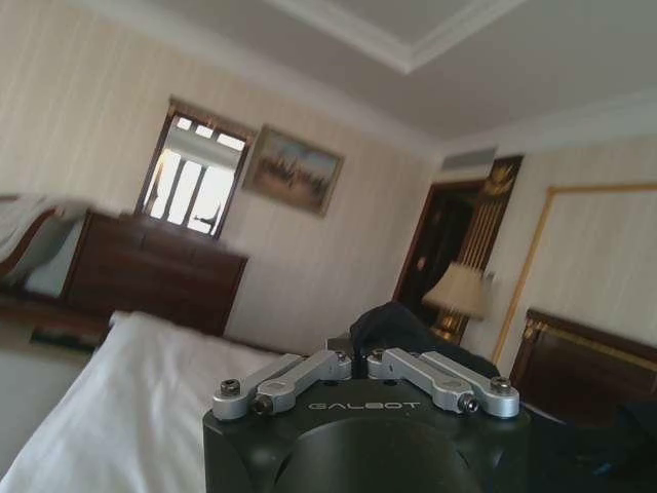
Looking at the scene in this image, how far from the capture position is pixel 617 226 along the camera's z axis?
2094 mm

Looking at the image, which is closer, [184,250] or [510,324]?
[510,324]

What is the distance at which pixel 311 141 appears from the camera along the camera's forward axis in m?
3.589

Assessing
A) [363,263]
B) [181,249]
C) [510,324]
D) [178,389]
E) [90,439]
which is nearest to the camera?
[90,439]

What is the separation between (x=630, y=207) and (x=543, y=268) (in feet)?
1.831

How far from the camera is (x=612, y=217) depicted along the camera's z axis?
7.001 feet

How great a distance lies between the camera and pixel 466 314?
2930 mm

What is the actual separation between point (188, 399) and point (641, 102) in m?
2.629

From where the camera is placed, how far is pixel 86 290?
108.60 inches

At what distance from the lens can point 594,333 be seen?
1969 millimetres

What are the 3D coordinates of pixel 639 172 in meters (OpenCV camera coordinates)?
(1.610, -0.413, 2.075)

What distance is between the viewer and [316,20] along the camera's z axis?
2534mm

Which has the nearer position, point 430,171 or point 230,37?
point 230,37

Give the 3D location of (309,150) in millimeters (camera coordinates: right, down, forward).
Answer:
(-168, -897, 3588)

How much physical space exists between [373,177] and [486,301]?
1.605 m

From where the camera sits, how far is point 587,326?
2011 mm

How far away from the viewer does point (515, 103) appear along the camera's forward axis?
2.732m

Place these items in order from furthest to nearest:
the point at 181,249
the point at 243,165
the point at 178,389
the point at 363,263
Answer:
the point at 363,263 > the point at 243,165 > the point at 181,249 > the point at 178,389

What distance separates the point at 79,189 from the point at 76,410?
2671 millimetres

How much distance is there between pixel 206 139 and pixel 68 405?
2.689m

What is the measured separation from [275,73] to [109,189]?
1.645m

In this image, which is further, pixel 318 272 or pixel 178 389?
pixel 318 272

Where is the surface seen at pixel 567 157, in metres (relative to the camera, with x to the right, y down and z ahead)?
(1.509, -0.594, 2.535)
